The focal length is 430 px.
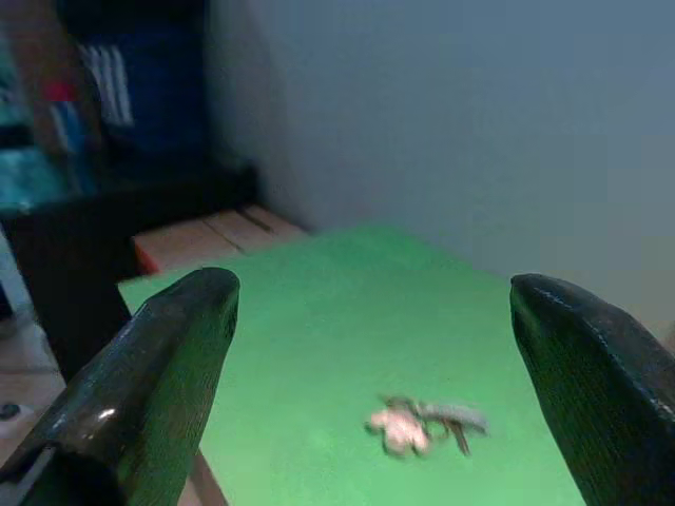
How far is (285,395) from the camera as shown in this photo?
391mm

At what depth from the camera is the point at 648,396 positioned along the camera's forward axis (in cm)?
6.1

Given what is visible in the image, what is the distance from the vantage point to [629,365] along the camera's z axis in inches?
2.58

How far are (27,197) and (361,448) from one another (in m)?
0.830

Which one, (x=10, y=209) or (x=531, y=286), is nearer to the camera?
(x=531, y=286)

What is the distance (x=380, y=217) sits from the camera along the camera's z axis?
776 mm

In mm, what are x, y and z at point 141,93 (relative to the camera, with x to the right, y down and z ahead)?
(-458, -376, 976)

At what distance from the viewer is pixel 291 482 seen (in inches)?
12.52

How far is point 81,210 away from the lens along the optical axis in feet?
2.691

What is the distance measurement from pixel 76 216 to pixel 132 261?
141 mm

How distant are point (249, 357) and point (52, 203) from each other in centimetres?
62.3

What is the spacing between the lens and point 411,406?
385 mm

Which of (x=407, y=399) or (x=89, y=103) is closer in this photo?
(x=407, y=399)

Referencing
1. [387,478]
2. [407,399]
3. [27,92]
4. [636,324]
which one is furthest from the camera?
[27,92]

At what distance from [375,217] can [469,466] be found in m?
0.504

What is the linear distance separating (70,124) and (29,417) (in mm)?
677

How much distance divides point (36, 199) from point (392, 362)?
30.39 inches

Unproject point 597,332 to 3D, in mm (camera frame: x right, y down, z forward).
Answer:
(43, 13, 72)

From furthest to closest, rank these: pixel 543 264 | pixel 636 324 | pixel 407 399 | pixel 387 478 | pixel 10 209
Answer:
1. pixel 10 209
2. pixel 543 264
3. pixel 407 399
4. pixel 387 478
5. pixel 636 324

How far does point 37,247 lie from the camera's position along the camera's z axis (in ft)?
2.643

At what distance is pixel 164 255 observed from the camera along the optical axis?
0.831 m

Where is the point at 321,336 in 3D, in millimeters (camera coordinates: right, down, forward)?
(-23, 87, 472)

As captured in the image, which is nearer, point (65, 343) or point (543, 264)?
point (543, 264)
